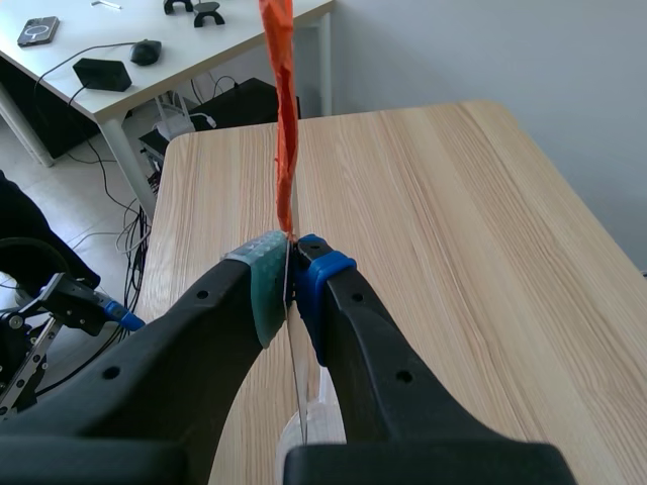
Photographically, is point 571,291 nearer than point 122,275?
Yes

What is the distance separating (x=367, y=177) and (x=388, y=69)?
633 mm

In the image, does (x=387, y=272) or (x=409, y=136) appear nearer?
(x=387, y=272)

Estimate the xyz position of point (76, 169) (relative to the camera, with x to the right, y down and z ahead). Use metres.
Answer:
(-1.143, -0.321, 1.762)

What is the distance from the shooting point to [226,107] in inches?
45.11

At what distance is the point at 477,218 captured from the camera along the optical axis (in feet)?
1.770

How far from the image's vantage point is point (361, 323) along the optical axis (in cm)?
7.9

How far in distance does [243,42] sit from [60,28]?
495 millimetres

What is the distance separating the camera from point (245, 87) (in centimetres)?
121.5

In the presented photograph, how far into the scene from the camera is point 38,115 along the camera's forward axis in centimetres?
166.6

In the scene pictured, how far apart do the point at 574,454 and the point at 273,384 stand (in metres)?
0.290

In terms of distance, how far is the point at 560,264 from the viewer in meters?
0.487

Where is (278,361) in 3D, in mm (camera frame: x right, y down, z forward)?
(-55, 129, 421)

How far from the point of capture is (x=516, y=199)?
1.836 feet

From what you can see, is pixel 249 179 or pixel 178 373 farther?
pixel 249 179

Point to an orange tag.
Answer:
[287,121]

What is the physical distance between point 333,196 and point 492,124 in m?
0.320

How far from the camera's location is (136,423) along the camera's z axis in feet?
0.200
